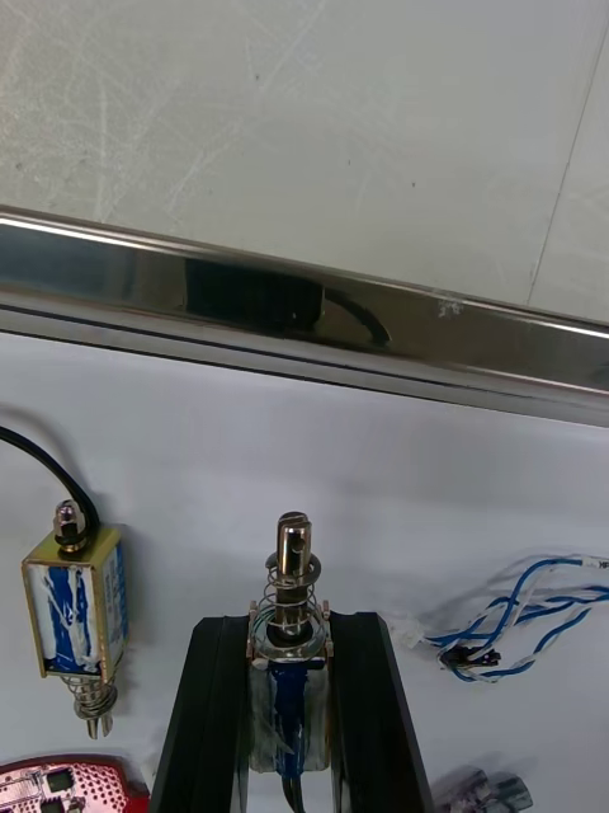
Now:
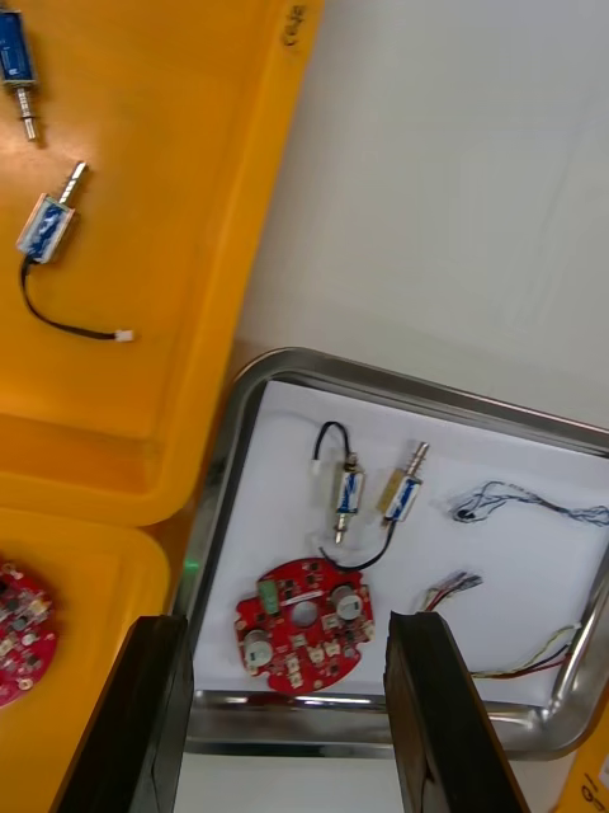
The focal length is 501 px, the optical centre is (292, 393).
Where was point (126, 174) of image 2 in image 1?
out of view
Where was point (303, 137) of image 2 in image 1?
out of view
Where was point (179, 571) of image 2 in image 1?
out of view
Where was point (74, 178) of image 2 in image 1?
out of view
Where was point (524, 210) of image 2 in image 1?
out of view
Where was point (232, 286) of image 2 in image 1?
out of view
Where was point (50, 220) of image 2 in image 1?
out of view
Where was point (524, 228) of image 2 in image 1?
out of view
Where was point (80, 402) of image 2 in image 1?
out of view
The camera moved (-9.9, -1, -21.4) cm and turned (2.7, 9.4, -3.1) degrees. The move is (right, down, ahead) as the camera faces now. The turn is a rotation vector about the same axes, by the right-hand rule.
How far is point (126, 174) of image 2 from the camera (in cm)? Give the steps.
In image 1: out of view, so can't triangulate
Depth ≈ 25.3 cm
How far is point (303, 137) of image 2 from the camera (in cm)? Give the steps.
In image 1: out of view, so can't triangulate
Depth ≈ 27.2 cm
